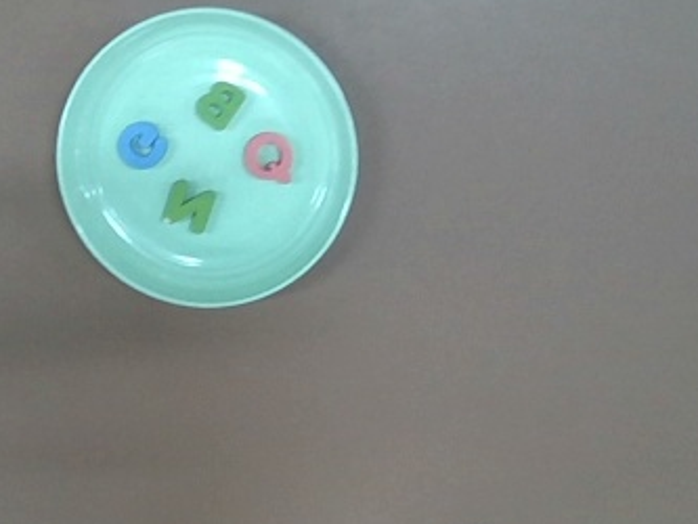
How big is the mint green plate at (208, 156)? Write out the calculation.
Physical size ≈ 19.9 cm
Opposite edges: (55, 158), (357, 158)
Apparent size = 357 − 55 = 302 px
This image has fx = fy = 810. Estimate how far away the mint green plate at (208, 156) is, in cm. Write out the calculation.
Distance from the camera = focal length × physical size / apparent size = 810 × 19.9 / 302 = 53.4 cm
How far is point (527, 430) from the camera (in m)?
0.604
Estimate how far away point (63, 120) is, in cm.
52.8
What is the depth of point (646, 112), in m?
0.549
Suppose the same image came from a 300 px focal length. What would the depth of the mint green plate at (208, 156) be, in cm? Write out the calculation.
Distance from the camera = focal length × physical size / apparent size = 300 × 19.9 / 302 = 19.8 cm
